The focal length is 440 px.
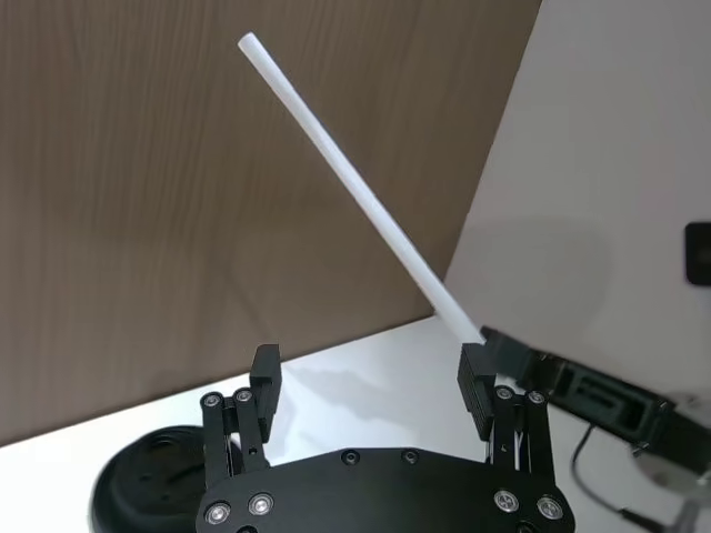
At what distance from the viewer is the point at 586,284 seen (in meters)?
0.658

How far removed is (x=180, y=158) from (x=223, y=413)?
0.898 ft

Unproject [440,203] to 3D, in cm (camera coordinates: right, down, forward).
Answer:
(14.0, -10.6, 71.3)

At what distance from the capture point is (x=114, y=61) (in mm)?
295

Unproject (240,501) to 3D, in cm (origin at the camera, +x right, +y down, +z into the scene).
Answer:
(-2.7, 5.5, 10.3)

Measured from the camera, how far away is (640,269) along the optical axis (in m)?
0.598

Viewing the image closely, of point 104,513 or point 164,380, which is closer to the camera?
point 104,513

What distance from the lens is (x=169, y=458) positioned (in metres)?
0.247

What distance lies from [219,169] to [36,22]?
159 mm

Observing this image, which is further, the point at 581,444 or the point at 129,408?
the point at 581,444

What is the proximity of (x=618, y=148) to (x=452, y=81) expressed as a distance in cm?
24.6

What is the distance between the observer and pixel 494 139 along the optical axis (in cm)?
74.8

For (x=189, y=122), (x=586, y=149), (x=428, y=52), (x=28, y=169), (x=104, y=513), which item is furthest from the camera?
(x=586, y=149)

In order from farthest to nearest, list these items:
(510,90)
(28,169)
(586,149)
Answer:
(510,90) → (586,149) → (28,169)

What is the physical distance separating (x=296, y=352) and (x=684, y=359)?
1.715 feet

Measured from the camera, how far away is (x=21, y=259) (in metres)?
0.304

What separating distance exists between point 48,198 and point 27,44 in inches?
3.78

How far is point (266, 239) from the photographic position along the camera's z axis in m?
0.467

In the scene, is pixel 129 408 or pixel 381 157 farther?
pixel 381 157

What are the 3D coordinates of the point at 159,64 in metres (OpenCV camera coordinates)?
(-0.142, -0.149, 0.316)

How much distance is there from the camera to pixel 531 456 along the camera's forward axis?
127 millimetres

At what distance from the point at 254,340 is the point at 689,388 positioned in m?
0.577

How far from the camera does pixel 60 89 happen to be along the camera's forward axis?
0.279 m
